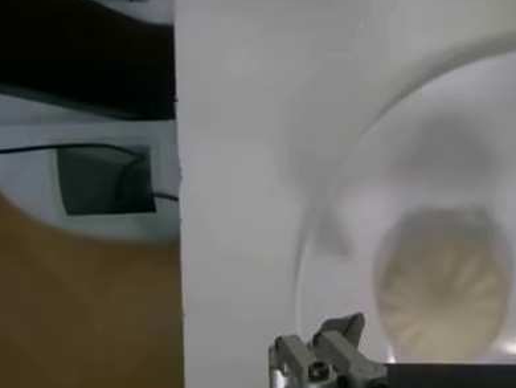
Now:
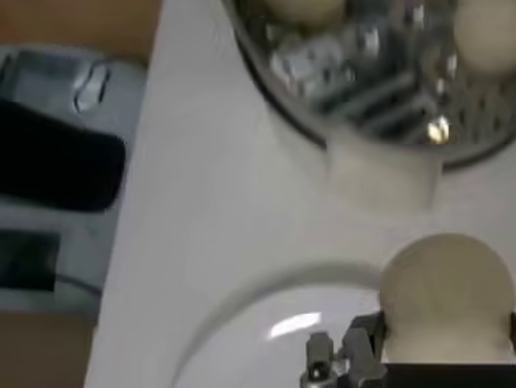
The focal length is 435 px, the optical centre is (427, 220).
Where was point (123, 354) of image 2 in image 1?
[221, 198]
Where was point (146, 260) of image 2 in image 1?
[220, 50]
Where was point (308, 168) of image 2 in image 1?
out of view
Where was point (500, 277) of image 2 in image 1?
moved
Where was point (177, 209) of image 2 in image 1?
out of view
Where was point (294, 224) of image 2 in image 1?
out of view
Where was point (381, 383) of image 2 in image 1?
on the gripper
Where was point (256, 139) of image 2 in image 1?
out of view
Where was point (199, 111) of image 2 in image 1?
out of view
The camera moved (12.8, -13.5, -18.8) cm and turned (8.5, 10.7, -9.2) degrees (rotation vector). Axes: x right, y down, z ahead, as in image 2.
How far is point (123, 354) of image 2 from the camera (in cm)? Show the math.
In image 1: (221, 198)
Lens distortion: small
With the camera's turn undone = (221, 198) rotated by (-8.5, -10.7, 9.2) degrees = (113, 220)
Disparity in y = 220 - 354 = -134 px
Pixels from centre = 220 - 220 = 0 px
Depth = (focal length * move down - pixels from centre * move ahead) / disparity = (435 * (-13.5) - 0 * (-18.8)) / (-134) = (-5872.5 - 0) / (-134) = -5872.5 / (-134) = 43.8 cm
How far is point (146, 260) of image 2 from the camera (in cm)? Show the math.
In image 1: (220, 50)
Lens distortion: small
With the camera's turn undone = (220, 50) rotated by (-8.5, -10.7, 9.2) degrees = (153, 68)
Disparity in y = 68 - 260 = -192 px
Pixels from centre = 68 - 220 = -152 px
Depth = (focal length * move down - pixels from centre * move ahead) / disparity = (435 * (-13.5) - (-152) * (-18.8)) / (-192) = (-5872.5 - 2857.6) / (-192) = -8730.1 / (-192) = 45.5 cm
